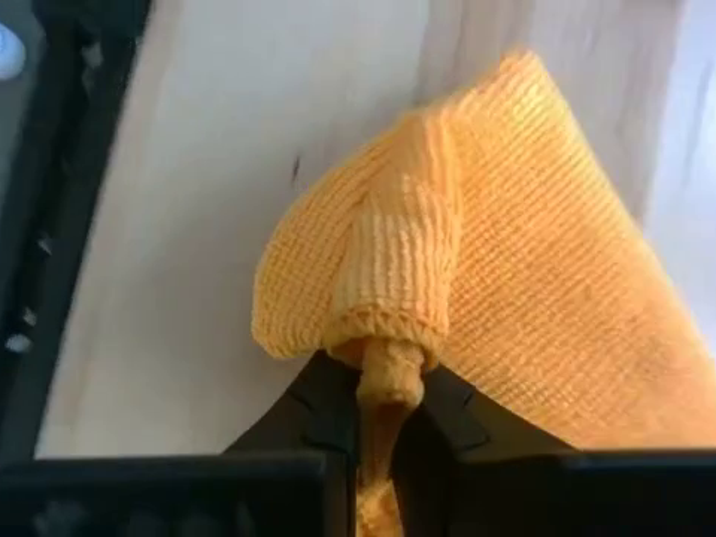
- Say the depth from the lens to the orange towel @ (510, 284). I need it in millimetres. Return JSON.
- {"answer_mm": 118}
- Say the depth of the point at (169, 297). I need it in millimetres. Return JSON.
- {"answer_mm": 109}
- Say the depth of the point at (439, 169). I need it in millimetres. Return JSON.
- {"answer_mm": 103}
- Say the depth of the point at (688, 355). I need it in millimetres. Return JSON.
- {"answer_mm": 130}
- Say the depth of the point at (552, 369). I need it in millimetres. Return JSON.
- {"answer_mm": 120}
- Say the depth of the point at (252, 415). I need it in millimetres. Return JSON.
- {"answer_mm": 113}
